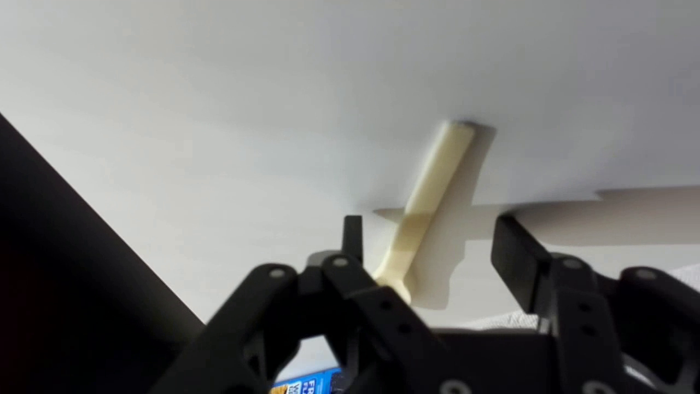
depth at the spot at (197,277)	8.9 inches
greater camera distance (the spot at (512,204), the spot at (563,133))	The spot at (512,204)
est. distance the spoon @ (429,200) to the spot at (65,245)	30.8 inches
